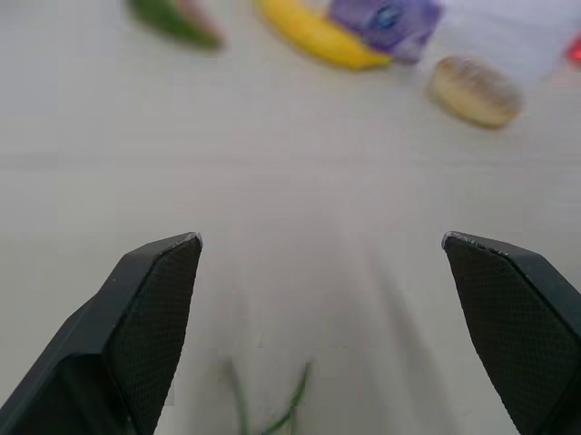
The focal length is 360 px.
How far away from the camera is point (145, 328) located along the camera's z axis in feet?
0.221

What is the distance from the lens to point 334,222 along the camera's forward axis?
0.196 meters

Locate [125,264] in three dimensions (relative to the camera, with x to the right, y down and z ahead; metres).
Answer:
(-0.034, 0.010, 0.072)

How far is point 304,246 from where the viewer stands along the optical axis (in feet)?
0.589

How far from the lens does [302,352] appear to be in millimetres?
145

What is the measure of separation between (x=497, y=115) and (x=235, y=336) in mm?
324

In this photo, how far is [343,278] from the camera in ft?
0.571

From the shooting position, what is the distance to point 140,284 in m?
0.067

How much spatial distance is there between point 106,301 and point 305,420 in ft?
0.318

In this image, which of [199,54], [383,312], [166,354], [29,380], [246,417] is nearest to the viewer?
[29,380]

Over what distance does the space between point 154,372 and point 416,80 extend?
14.05 inches

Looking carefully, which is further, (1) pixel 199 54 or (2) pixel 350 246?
(1) pixel 199 54

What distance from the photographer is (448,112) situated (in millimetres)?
324

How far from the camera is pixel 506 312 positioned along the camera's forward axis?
7.4 cm

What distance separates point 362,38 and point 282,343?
1.024 feet

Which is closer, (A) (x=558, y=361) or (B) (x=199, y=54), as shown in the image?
(A) (x=558, y=361)

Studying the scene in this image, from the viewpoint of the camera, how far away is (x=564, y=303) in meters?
0.063

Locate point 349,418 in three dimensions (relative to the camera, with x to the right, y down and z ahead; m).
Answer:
(0.022, 0.076, 0.134)

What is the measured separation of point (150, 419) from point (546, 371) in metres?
0.074

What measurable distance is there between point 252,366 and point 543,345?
0.325 feet

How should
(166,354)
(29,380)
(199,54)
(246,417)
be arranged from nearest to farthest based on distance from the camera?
(29,380), (166,354), (246,417), (199,54)

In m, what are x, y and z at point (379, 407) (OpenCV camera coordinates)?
(0.034, 0.075, 0.139)

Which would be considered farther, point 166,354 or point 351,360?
point 351,360
